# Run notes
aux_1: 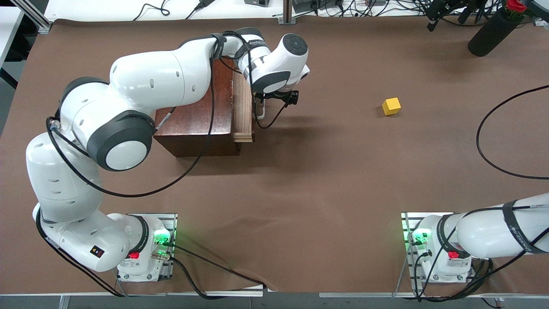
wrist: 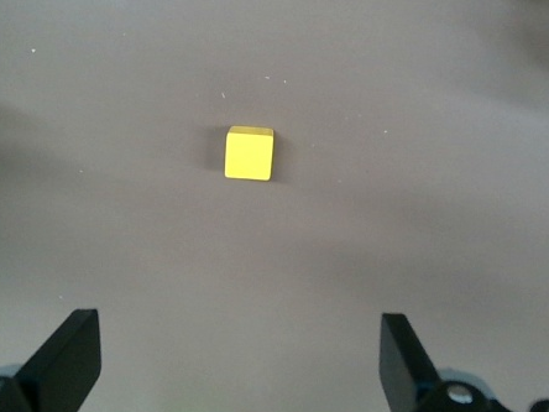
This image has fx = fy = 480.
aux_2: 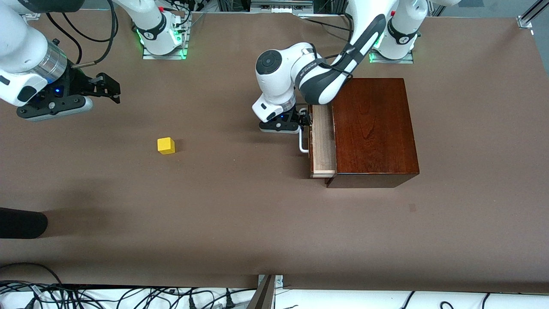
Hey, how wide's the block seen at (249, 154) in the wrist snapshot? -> 5.3 cm
